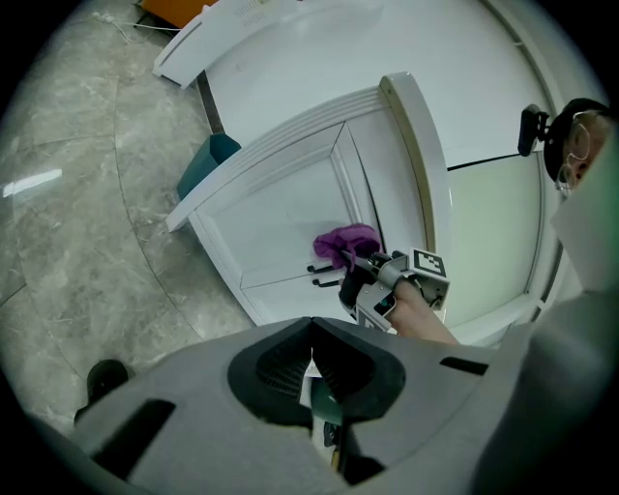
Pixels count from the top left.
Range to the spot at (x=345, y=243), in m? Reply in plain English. 0.282 meters, roughly.
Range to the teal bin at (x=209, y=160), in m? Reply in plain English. 0.371 meters, roughly.
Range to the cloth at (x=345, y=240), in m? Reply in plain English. 0.279 meters, roughly.
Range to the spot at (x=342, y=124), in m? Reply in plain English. 0.218 meters, roughly.
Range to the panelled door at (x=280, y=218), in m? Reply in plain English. 0.323 meters, roughly.
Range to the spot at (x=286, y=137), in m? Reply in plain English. 0.245 meters, roughly.
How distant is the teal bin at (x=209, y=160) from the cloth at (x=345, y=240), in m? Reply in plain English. I'd say 0.477 meters.
